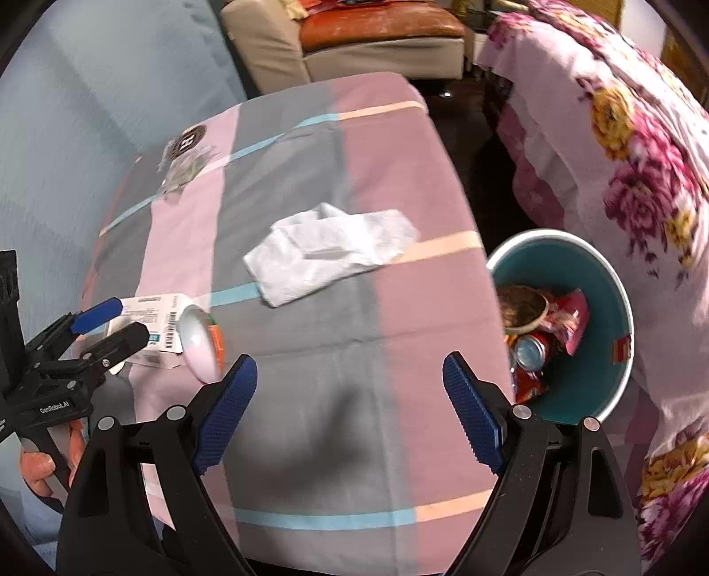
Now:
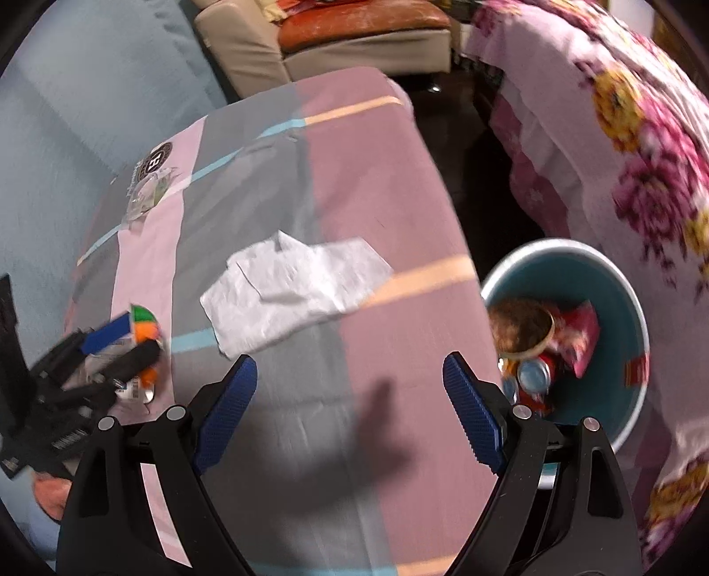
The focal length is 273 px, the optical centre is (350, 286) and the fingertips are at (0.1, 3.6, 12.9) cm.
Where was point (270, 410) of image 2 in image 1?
[308, 351]
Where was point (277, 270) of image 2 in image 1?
[323, 232]
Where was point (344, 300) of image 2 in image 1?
[381, 256]
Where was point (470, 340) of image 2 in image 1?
[480, 302]
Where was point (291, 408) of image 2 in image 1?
[328, 349]
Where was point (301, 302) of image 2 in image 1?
[344, 257]
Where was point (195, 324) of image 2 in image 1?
[236, 281]
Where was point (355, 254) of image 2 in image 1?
[390, 220]
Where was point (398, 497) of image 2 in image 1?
[421, 436]
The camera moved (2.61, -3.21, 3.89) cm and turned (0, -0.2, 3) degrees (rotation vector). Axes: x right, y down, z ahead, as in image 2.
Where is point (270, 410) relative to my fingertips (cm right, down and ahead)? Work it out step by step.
Same point in image 1: (308, 351)
Lens distortion: too large to triangulate
Depth: about 16.7 cm
Right of the camera: about -5.5 cm
Down from the camera: about 8.5 cm
Offset = (right, down, depth) - fingertips = (-5.5, 8.5, 16.7) - (0.1, 3.6, 12.9) = (-5.6, 4.9, 3.8) cm
Would closing now pinch that exact spot? no
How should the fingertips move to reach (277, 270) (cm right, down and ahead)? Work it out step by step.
Same point in image 1: (323, 232)
Lens distortion: small
Corrected for the turn = (323, 232) rotated by (0, 0.2, -3) degrees = (321, 233)
Disparity in x = 321 - 277 = 44 px
Pixels from centre = 321 - 350 = -29 px
Depth = (focal length * move right - pixels from centre * move ahead) / disparity = (273 * 2.61 - (-29) * 3.89) / 44 = (712.53 - (-112.81)) / 44 = 825.34 / 44 = 18.8 cm
Right of the camera = (x - centre x) * depth / focal length = (277 - 350) * 18.8 / 273 = -5.0 cm
Down from the camera = (y - centre y) * depth / focal length = (270 - 286) * 18.8 / 273 = -1.1 cm
Offset = (right, down, depth) - fingertips = (-5.0, -1.1, 18.8) - (0.1, 3.6, 12.9) = (-5.1, -4.7, 5.9) cm
Would closing now pinch that exact spot? no
